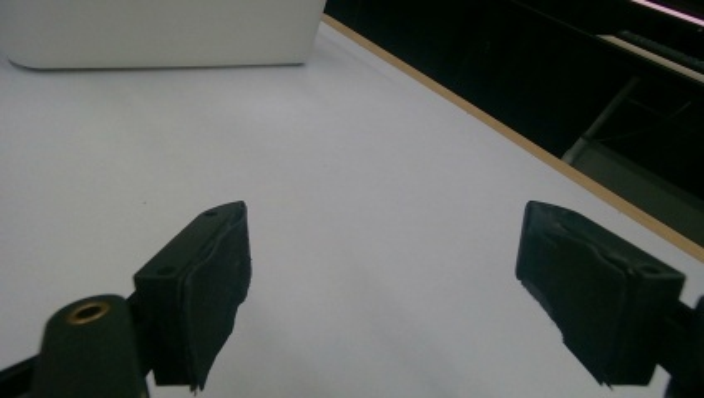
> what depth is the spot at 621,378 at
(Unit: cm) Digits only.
7.0
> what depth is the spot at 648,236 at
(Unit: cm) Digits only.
35.3
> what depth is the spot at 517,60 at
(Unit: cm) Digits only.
162.5
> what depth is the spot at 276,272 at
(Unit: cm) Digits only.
19.3
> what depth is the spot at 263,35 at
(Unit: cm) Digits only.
35.1
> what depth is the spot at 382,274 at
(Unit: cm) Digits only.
21.5
